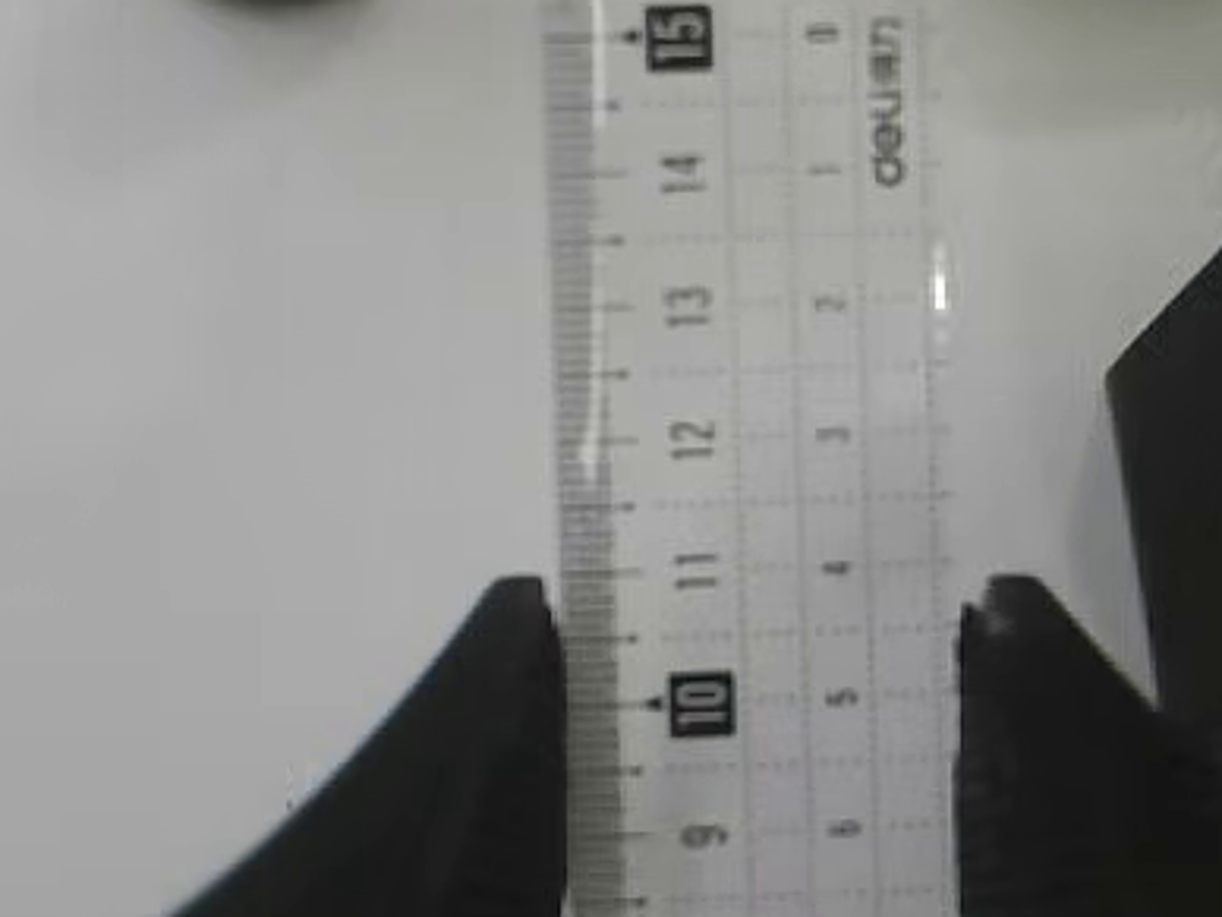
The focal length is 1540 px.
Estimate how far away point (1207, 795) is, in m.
0.085
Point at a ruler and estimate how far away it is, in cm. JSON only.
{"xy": [754, 603], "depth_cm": 11.4}
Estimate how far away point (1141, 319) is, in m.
0.276
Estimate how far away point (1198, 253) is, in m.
0.280
